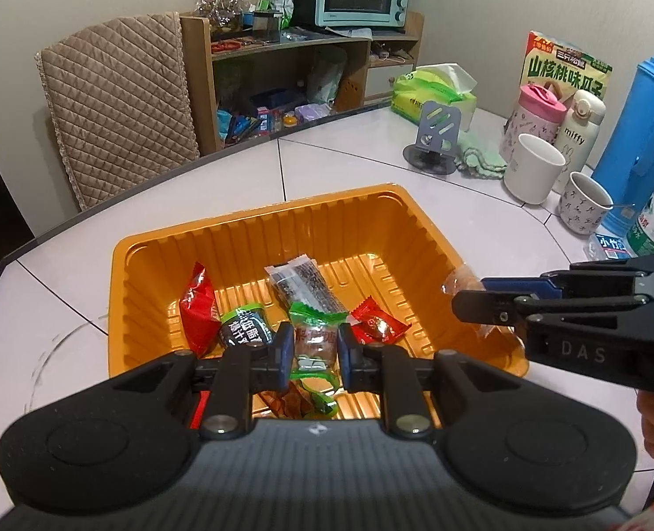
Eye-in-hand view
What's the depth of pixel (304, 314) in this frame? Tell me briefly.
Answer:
The scene depth at pixel (304, 314) is 0.161 m.
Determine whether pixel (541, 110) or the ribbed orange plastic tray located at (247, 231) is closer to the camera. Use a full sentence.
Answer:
Pixel (541, 110) and the ribbed orange plastic tray located at (247, 231) differ in depth, and the closer of them is the ribbed orange plastic tray located at (247, 231).
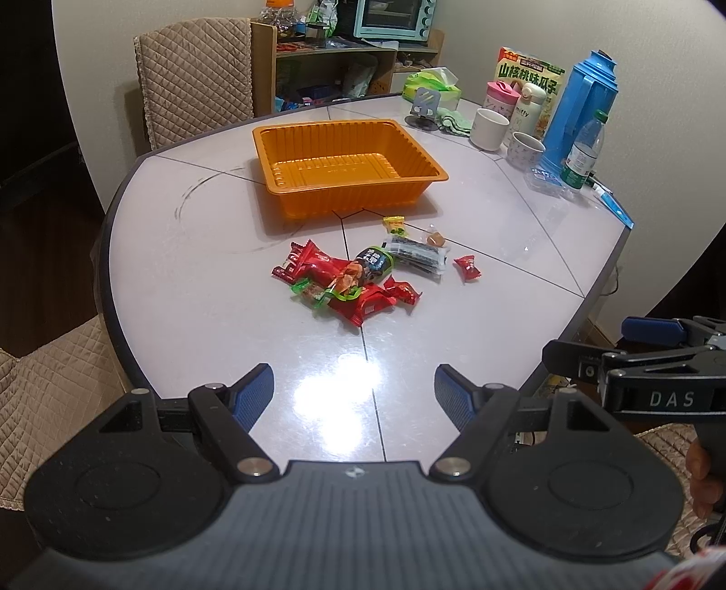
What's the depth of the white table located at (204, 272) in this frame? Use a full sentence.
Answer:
The scene depth at the white table located at (204, 272) is 0.412 m.
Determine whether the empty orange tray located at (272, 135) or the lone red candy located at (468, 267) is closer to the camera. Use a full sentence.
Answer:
The empty orange tray located at (272, 135) and the lone red candy located at (468, 267) differ in depth, and the closer of them is the lone red candy.
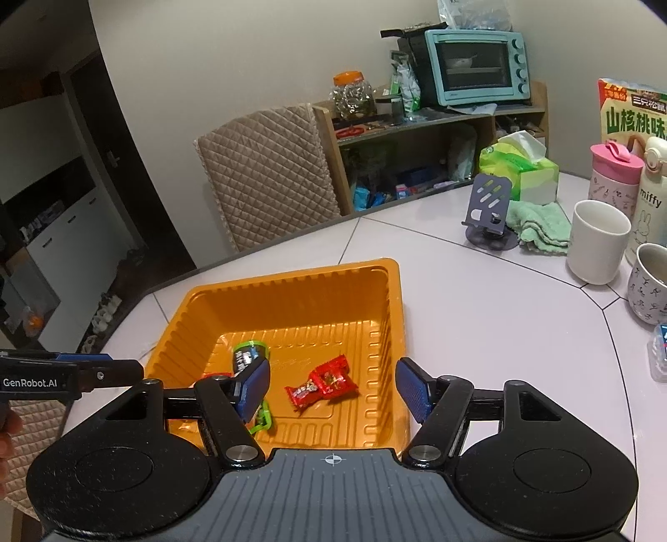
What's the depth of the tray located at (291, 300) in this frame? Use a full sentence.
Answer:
The scene depth at the tray located at (291, 300) is 0.370 m.
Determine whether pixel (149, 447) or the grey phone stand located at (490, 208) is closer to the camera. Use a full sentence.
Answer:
Pixel (149, 447) and the grey phone stand located at (490, 208) differ in depth, and the closer of them is pixel (149, 447).
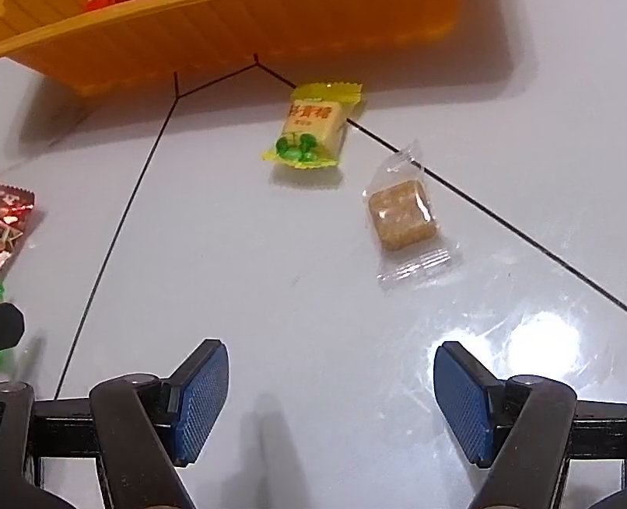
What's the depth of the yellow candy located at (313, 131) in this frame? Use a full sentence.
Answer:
The scene depth at the yellow candy located at (313, 131) is 0.234 m.
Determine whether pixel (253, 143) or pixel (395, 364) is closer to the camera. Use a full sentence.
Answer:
Pixel (253, 143) and pixel (395, 364) differ in depth, and the closer of them is pixel (395, 364).
